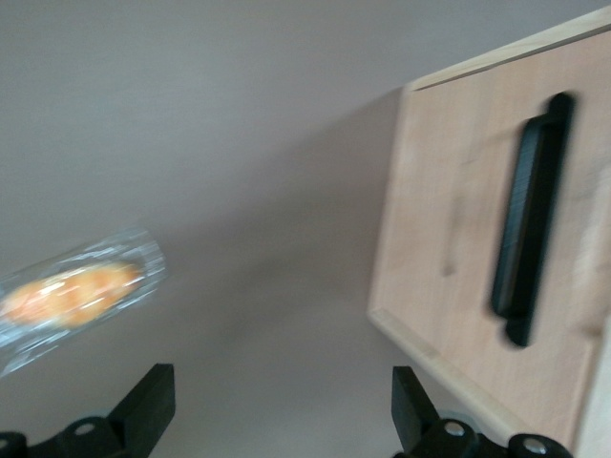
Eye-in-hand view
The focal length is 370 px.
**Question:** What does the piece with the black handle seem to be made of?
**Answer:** Light wood

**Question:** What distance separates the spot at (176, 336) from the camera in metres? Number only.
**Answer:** 0.465

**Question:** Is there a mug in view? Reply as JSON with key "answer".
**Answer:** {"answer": "no"}

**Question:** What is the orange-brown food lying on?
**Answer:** The orange-brown food is lying on a plain grey surface.

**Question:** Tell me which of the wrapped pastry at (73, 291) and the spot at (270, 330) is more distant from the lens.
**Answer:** spot at (270, 330)

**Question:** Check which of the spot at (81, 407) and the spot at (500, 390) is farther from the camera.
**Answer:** spot at (81, 407)

